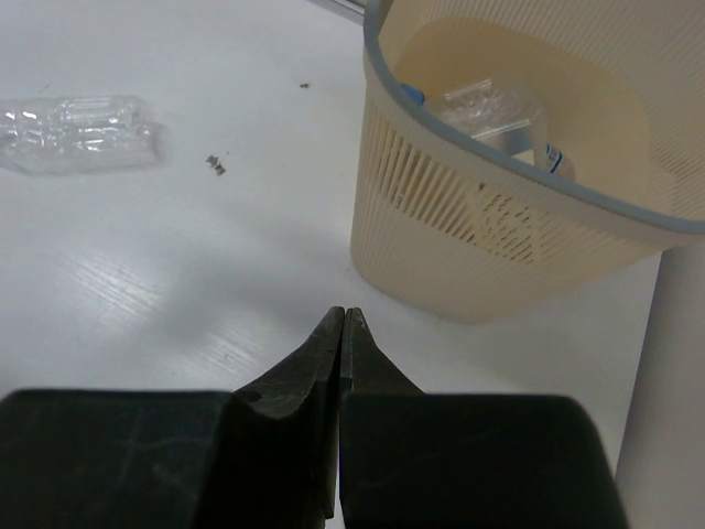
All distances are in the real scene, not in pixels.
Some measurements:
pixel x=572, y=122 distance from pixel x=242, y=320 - 39.1 centimetres
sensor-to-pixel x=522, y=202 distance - 22.1 centimetres
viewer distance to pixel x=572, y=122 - 42.4 centimetres
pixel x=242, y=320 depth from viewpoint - 45.9 centimetres
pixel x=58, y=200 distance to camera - 48.0 centimetres
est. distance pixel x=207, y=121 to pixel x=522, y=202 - 44.8 centimetres
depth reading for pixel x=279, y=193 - 51.8 centimetres
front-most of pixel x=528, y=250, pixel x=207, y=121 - pixel x=528, y=250
